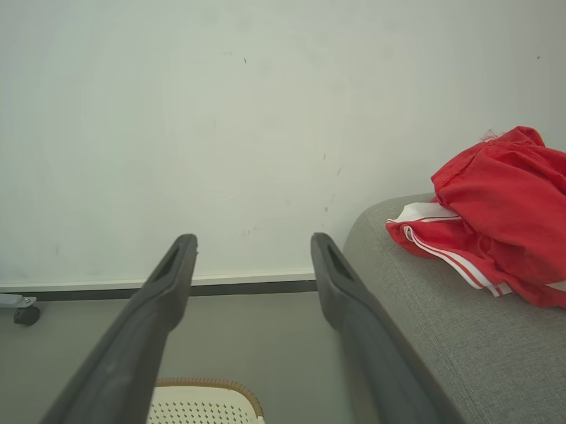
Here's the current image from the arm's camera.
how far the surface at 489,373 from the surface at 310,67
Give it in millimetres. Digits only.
551

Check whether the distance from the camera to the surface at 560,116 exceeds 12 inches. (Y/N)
Y

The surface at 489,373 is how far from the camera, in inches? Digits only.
9.2

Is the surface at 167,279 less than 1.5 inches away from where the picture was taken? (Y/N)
N

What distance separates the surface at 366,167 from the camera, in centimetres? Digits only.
65.3

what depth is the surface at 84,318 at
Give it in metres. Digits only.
0.764

